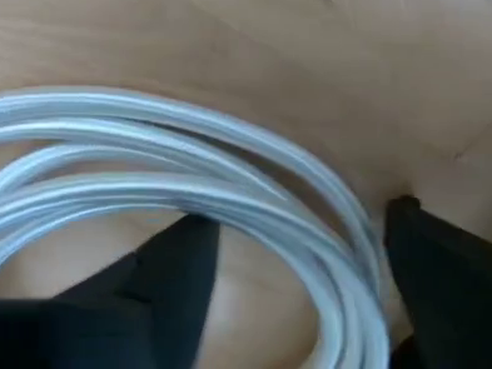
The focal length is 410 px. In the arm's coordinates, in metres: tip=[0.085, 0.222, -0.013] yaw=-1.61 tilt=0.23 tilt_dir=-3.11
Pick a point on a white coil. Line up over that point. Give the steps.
White coil: pixel (322, 219)
Where the gripper would land: (300, 216)
Offset right in the picture ≈ 0.005 m
Offset up in the picture ≈ 0.007 m
Picture right, in the arm's axes = (cos(yaw), sin(yaw)) = (cos(-1.61), sin(-1.61)) = (-0.039, -0.999)
Picture up, in the arm's axes = (-sin(yaw), cos(yaw)) = (0.999, -0.039)
Move = offset right * picture right + offset up * picture up = 0.005 * (-0.039, -0.999) + 0.007 * (0.999, -0.039) = (0.007, -0.005) m
New position = tip + move = (0.085, 0.222) + (0.007, -0.005) = (0.092, 0.217) m
Length of the move = sqrt(0.007^2 + (-0.005)^2) = 0.009 m
Lined up already (within 0.02 m)? 0.009 < 0.02, so yes
